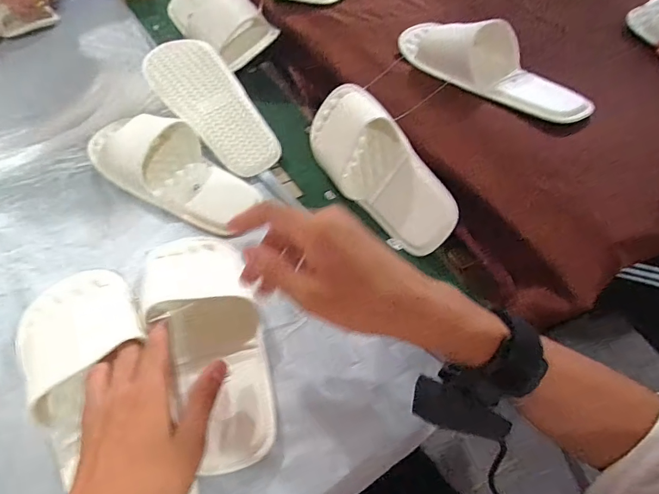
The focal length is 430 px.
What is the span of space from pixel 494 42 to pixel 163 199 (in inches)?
16.72

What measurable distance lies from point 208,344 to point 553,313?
304 mm

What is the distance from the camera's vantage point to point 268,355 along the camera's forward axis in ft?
1.27

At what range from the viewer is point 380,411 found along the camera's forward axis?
36.9 centimetres

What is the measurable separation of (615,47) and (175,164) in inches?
26.55

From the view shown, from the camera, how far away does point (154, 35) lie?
74.6 cm

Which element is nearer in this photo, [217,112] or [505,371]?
[505,371]

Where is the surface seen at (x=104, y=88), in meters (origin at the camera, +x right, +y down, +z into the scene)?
(-0.307, -0.216, 0.587)

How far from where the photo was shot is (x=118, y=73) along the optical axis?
2.027 feet

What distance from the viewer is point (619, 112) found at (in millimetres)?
747

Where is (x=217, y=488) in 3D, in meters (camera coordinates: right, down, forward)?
(-0.084, 0.181, 0.323)

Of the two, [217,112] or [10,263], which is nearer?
[10,263]

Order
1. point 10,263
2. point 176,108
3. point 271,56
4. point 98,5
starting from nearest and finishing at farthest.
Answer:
point 10,263 < point 176,108 < point 271,56 < point 98,5

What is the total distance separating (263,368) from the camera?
0.37 metres

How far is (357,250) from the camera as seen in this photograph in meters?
0.28

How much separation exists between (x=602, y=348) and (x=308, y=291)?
77.1cm

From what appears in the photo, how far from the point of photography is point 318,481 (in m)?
0.34

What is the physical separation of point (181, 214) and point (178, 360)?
0.18 metres

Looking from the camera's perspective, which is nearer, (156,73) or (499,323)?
(499,323)

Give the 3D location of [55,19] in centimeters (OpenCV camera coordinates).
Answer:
(-47.1, -39.2, 74.0)

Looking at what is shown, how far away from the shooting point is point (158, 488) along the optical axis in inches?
9.44

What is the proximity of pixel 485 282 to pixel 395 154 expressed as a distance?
0.550 ft

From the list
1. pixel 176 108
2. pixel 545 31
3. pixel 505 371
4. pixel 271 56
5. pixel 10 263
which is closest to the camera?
pixel 505 371
